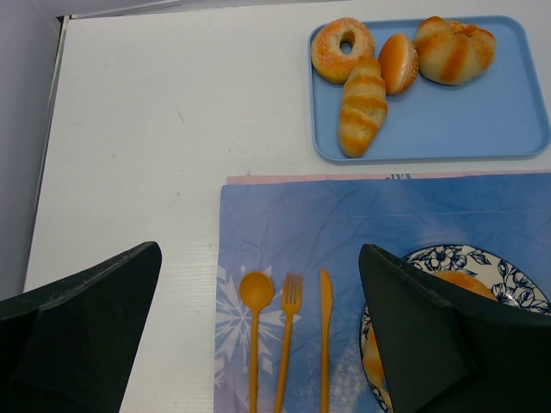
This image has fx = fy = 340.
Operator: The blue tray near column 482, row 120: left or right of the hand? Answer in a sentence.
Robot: Horizontally, the blue tray near column 482, row 120 is offset from the gripper to the right.
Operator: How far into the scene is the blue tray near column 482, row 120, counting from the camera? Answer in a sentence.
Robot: The blue tray near column 482, row 120 sits 44.6 cm from the camera.
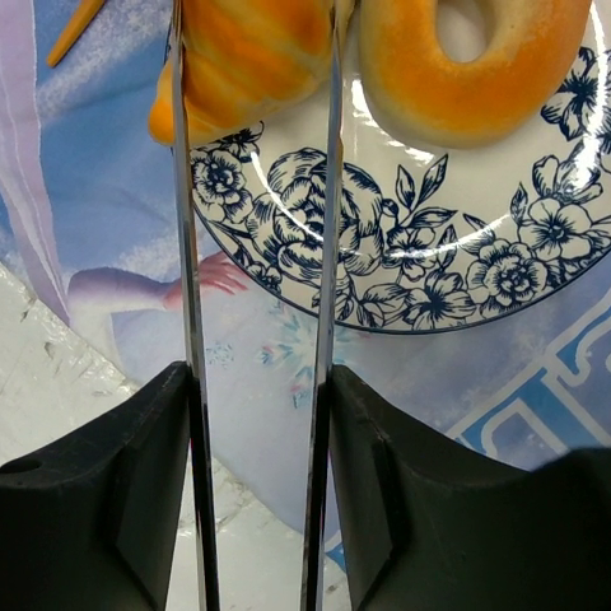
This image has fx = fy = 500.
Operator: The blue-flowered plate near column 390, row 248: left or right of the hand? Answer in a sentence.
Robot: Horizontally, the blue-flowered plate is offset from the gripper to the right.
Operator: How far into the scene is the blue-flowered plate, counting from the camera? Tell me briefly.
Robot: The blue-flowered plate sits 23.6 cm from the camera.
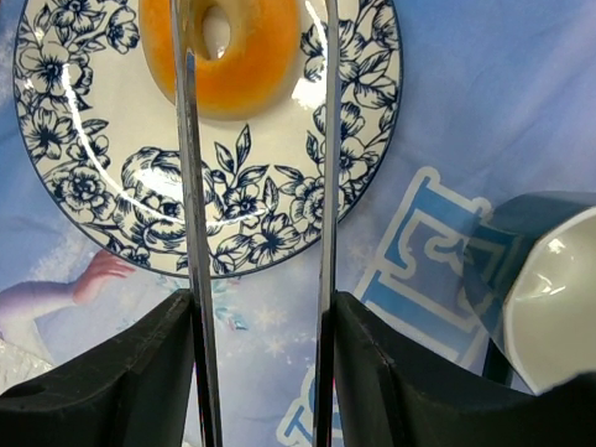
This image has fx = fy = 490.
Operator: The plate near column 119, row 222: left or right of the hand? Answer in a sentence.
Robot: Horizontally, the plate near column 119, row 222 is offset from the gripper to the left.
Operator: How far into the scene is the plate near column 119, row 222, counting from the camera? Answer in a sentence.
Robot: The plate near column 119, row 222 sits 28.8 cm from the camera.
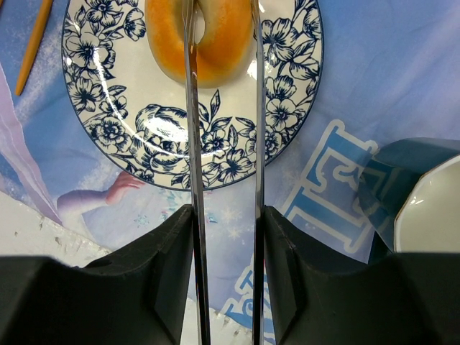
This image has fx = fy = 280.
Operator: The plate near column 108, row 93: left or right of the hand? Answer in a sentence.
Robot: Horizontally, the plate near column 108, row 93 is offset from the gripper to the left.
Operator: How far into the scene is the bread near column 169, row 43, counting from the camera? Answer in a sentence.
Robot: The bread near column 169, row 43 sits 20.3 cm from the camera.
